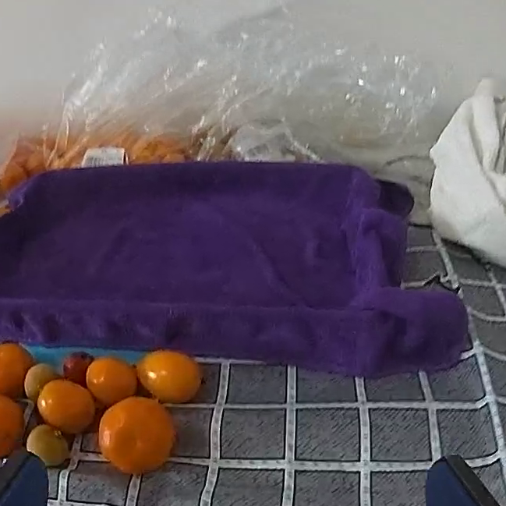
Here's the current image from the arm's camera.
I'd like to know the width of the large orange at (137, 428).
Roughly 4.2 cm.
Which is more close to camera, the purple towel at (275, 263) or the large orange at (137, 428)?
The large orange.
